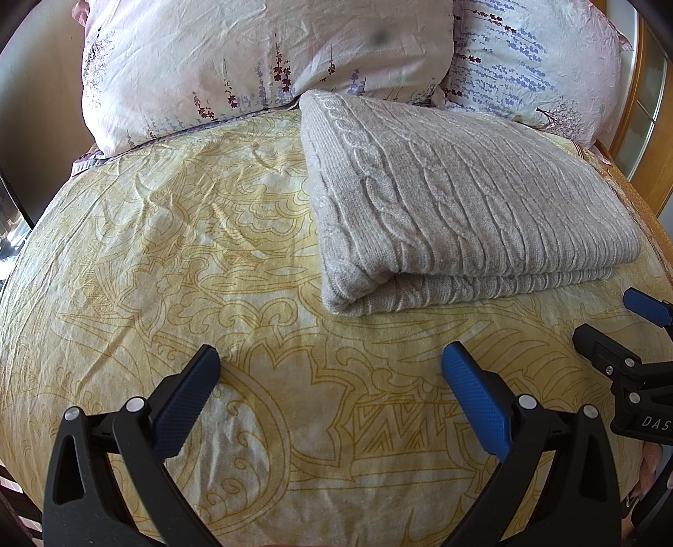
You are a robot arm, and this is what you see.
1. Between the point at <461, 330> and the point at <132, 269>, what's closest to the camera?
The point at <461, 330>
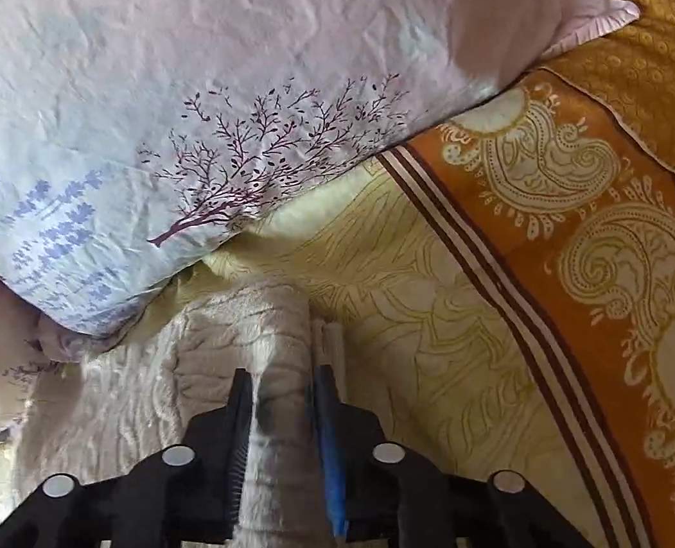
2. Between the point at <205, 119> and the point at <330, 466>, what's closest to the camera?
The point at <330, 466>
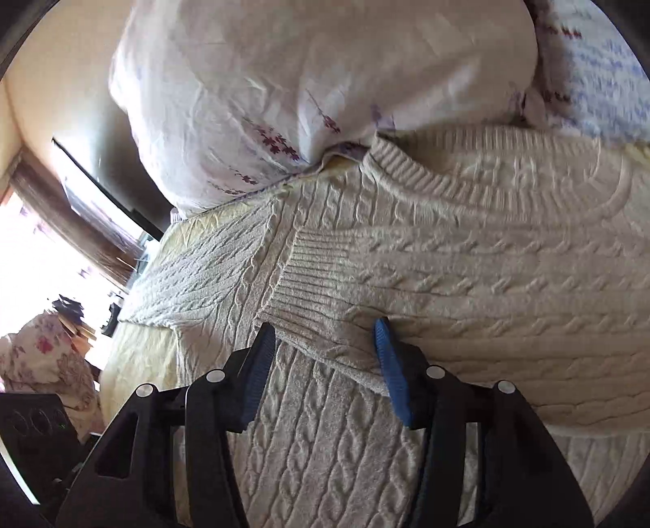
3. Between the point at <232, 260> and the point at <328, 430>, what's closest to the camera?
The point at <328, 430>
